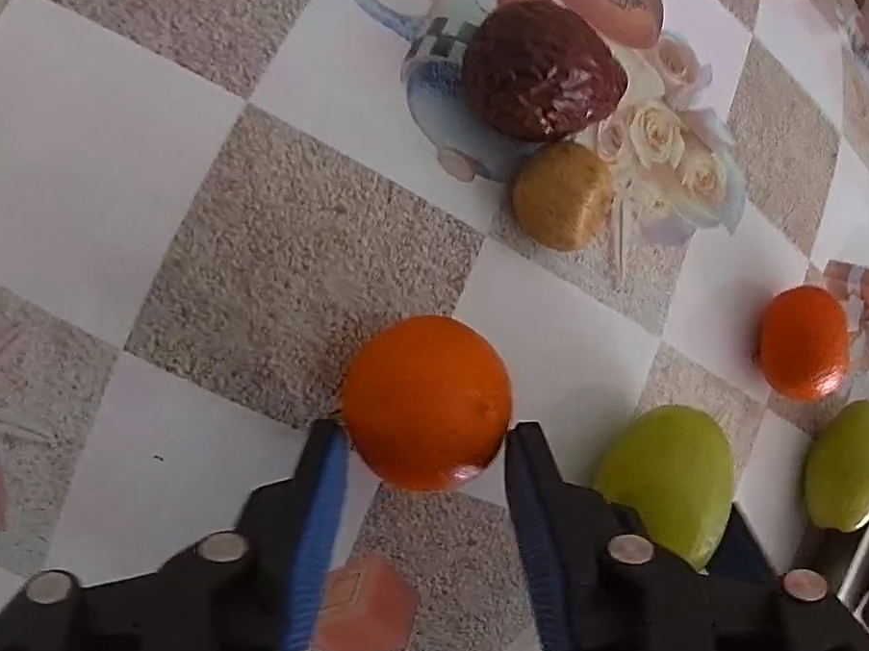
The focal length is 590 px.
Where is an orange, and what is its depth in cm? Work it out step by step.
Pixel: (426, 400)
Endpoints: (383, 328), (472, 478)
Span in pixels = sqrt((472 - 383)^2 + (478 - 328)^2) = 174 px
Physical span ≈ 3.6 cm
Depth = focal length * physical span / span in pixels = 590 * 3.6 / 174 = 12.2 cm
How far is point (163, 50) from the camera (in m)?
0.116
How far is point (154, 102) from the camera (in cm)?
11.6
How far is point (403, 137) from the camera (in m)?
0.138
